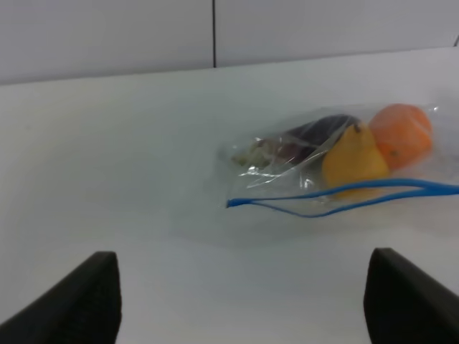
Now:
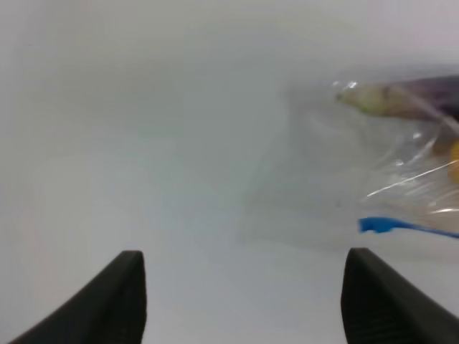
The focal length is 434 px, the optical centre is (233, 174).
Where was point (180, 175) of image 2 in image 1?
[146, 198]
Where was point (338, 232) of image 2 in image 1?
[256, 223]
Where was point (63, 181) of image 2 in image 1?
[65, 209]
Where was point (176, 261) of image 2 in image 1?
[143, 251]
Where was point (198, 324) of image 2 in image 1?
[159, 288]
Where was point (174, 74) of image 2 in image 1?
[142, 139]
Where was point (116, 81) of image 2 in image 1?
[102, 146]
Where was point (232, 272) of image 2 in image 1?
[183, 254]
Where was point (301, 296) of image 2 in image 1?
[231, 264]
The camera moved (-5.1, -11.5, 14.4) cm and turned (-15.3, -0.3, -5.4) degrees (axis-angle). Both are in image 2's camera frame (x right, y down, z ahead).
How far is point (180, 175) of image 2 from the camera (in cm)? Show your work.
Same point in image 1: (146, 198)
Lens distortion: small
Corrected for the turn = (146, 198) rotated by (15.3, 0.3, 5.4) degrees = (150, 72)
Shift in y = 72 − 175 = -103 px
Pixels from centre = 72 − 174 = -102 px
Depth = (focal length × move down − pixels from centre × move ahead) ÷ shift = (434 × (-11.5) − (-102) × 14.4) ÷ (-103) = (-4991 − (-1468.8)) ÷ (-103) = -3522.2 ÷ (-103) = 34.2 cm
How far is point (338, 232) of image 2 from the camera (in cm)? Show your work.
Same point in image 1: (256, 223)
Lens distortion: small
Corrected for the turn = (256, 223) rotated by (15.3, 0.3, 5.4) degrees = (259, 109)
Shift in y = 109 − 232 = -123 px
Pixels from centre = 109 − 174 = -65 px
Depth = (focal length × move down − pixels from centre × move ahead) ÷ shift = (434 × (-11.5) − (-65) × 14.4) ÷ (-123) = (-4991 − (-936)) ÷ (-123) = -4055 ÷ (-123) = 33.0 cm
